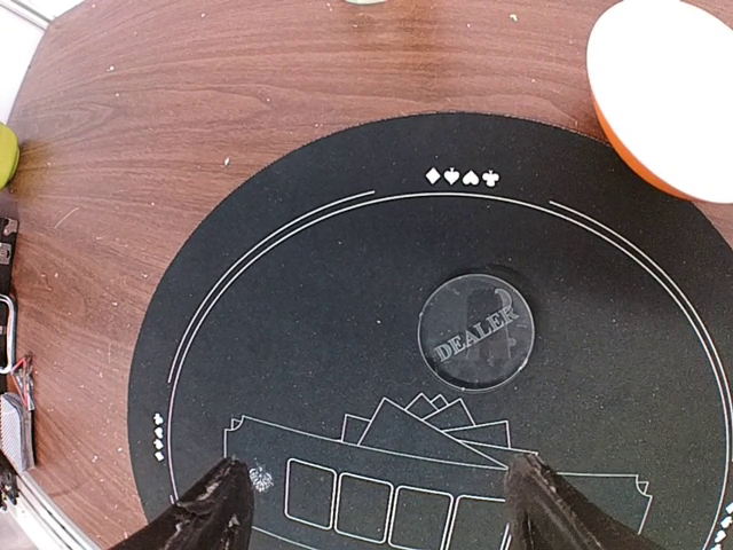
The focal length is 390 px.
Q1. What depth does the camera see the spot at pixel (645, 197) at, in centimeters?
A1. About 17.8 cm.

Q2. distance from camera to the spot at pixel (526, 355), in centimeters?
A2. About 18.8 cm.

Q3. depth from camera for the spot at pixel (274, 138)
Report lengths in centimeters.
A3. About 25.0 cm.

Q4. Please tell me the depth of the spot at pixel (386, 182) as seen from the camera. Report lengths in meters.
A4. About 0.222 m.

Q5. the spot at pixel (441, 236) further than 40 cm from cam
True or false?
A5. False.

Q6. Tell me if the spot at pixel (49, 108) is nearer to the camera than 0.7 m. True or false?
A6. True.

